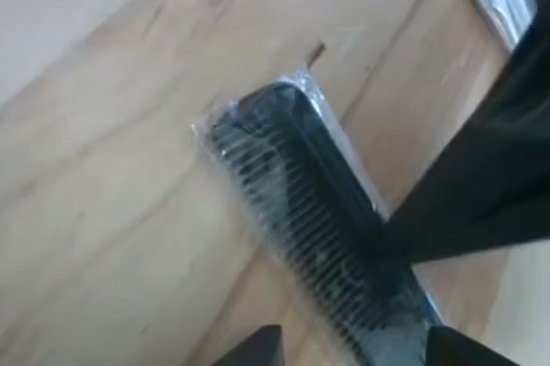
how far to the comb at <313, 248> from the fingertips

2.9cm

